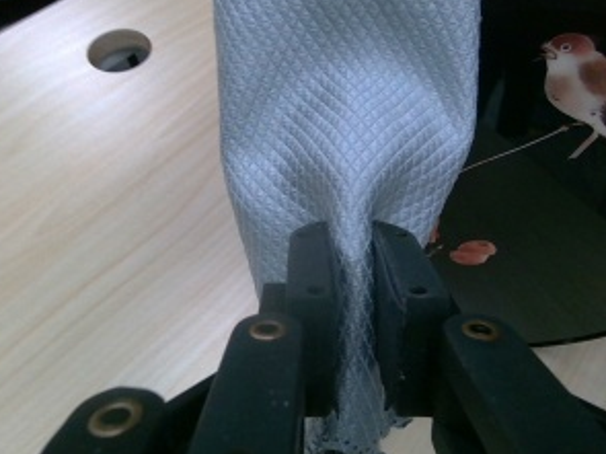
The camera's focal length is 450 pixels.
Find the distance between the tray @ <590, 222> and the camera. about 0.165 metres
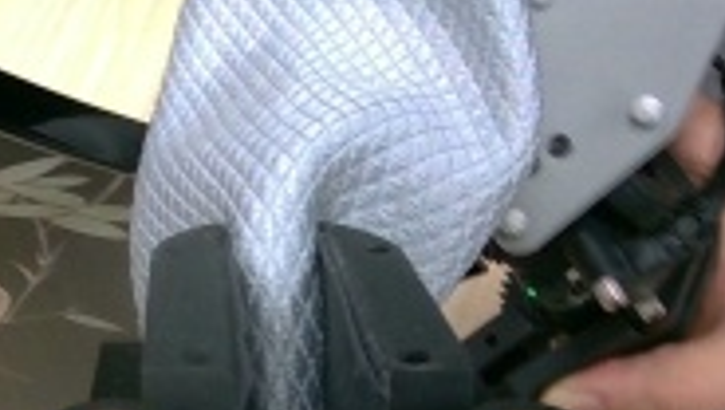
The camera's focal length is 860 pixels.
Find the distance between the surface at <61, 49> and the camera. about 0.406 metres
